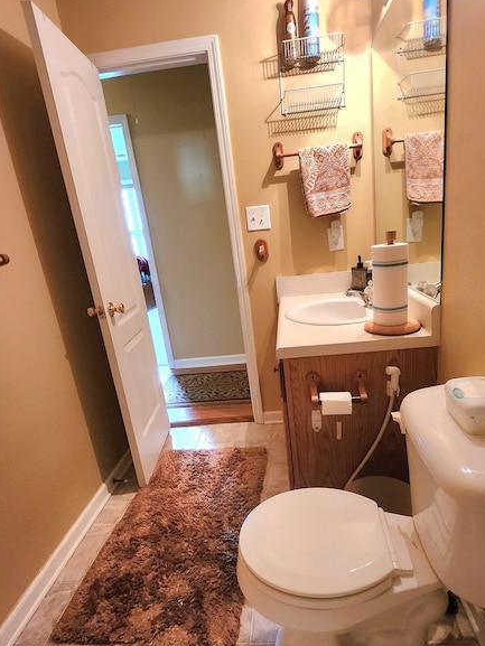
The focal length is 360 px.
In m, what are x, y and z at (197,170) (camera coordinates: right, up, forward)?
(-0.33, 1.20, 3.03)

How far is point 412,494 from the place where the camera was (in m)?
0.93

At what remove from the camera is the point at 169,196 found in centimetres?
311

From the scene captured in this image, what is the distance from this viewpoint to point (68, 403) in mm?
1660

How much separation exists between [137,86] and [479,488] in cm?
335

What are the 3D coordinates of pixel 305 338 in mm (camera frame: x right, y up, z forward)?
(234, -63, 1276)

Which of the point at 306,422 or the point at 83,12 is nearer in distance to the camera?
the point at 306,422

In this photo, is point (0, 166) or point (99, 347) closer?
point (0, 166)

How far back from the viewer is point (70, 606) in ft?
4.11

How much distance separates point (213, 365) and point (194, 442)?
1237 millimetres

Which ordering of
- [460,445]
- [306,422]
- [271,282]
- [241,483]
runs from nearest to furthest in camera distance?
[460,445] < [306,422] < [241,483] < [271,282]

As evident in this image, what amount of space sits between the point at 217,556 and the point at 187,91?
3.08 metres

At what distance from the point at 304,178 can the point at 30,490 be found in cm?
177

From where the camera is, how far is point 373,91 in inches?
69.1

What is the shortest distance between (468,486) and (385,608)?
37cm

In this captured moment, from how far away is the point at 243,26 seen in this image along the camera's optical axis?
1814 millimetres

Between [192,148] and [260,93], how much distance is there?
1259 millimetres

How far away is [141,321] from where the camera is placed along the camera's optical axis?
2.07m

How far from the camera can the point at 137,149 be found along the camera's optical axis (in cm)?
306

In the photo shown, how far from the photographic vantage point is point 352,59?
1767 mm

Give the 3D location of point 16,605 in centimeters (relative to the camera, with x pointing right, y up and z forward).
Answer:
(-74, -95, 122)

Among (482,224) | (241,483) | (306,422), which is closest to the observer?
(482,224)
